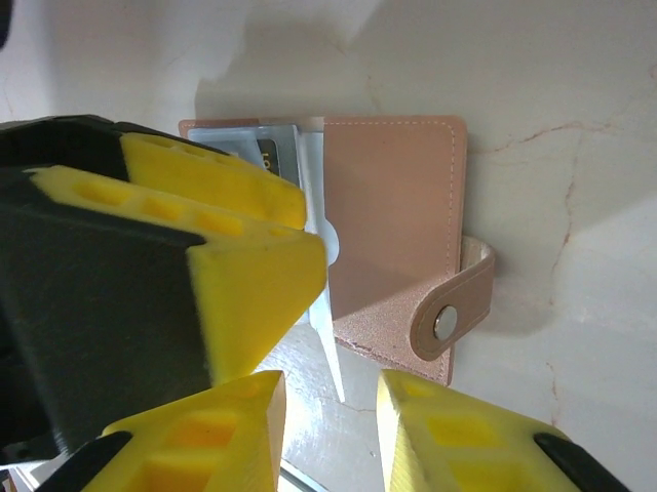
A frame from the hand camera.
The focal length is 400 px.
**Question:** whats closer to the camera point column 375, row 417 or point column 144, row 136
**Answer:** point column 144, row 136

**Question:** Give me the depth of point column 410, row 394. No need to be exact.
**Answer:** ~8 cm

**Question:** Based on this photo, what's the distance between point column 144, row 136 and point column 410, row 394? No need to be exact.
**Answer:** ~12 cm

